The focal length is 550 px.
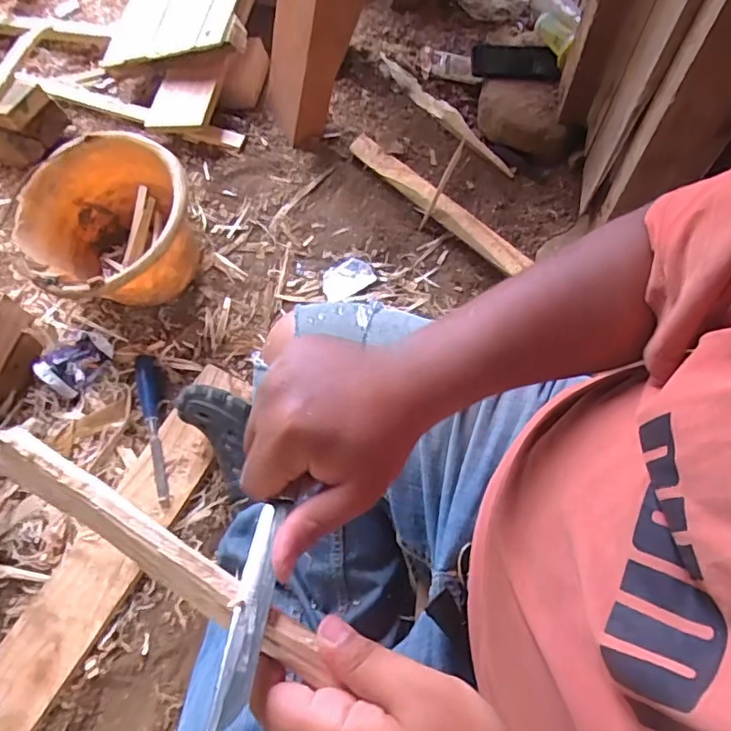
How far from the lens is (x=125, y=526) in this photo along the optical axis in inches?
11.55

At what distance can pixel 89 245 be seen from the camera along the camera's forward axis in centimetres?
97.0

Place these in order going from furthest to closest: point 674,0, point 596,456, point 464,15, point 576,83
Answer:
point 464,15 > point 576,83 > point 674,0 > point 596,456

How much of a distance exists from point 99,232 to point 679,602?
0.99m

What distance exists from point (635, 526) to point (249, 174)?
0.93 m

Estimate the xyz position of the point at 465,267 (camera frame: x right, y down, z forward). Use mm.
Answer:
(173, -165, 903)

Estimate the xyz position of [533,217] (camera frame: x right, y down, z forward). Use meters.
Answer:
(0.296, -0.258, 0.917)

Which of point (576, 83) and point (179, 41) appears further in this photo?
point (179, 41)

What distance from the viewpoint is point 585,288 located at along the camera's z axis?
0.36 metres

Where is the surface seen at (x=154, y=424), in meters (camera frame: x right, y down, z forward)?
(-0.297, 0.085, 0.842)

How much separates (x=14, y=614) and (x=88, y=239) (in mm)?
559

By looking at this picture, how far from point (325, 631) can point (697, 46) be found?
0.64m

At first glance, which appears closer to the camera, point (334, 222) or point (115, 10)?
point (334, 222)

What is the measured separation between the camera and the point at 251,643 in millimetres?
275

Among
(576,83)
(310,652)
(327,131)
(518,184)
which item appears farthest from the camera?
(327,131)

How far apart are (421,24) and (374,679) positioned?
1230 millimetres

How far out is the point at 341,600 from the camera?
592mm

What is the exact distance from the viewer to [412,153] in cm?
100.5

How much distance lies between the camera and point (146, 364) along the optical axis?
0.89m

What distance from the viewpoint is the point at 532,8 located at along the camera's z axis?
44.11 inches

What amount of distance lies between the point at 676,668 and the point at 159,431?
29.75 inches

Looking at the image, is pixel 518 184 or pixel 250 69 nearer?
pixel 518 184

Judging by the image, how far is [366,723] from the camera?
0.836 feet
